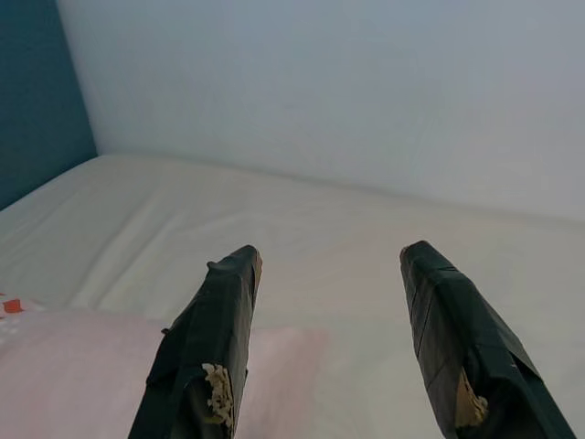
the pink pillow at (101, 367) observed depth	0.348 m
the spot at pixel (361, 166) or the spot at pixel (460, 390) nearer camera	the spot at pixel (460, 390)
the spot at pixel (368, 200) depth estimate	0.834 m
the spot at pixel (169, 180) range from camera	0.869 m
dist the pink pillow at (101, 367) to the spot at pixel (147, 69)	0.720 m
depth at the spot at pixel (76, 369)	0.351 m
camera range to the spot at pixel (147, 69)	0.859 m
